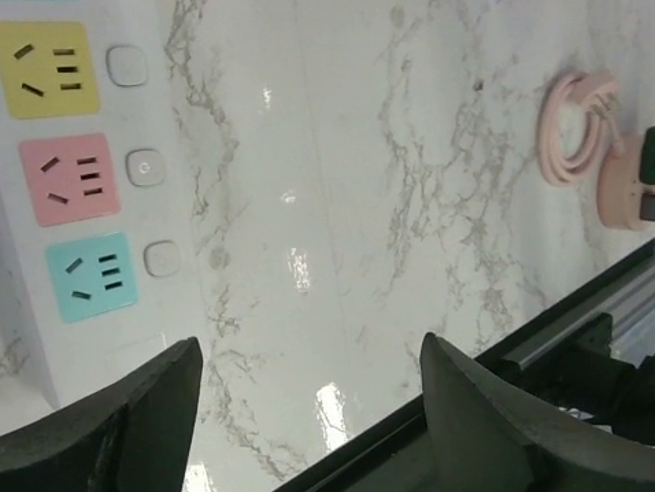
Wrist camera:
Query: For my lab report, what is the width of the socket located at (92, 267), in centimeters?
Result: 3.3 centimeters
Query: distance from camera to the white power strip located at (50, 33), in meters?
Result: 0.202 meters
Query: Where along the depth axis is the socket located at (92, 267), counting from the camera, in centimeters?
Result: 23.0 centimeters
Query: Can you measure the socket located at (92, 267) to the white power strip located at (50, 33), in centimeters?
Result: 9.3 centimeters
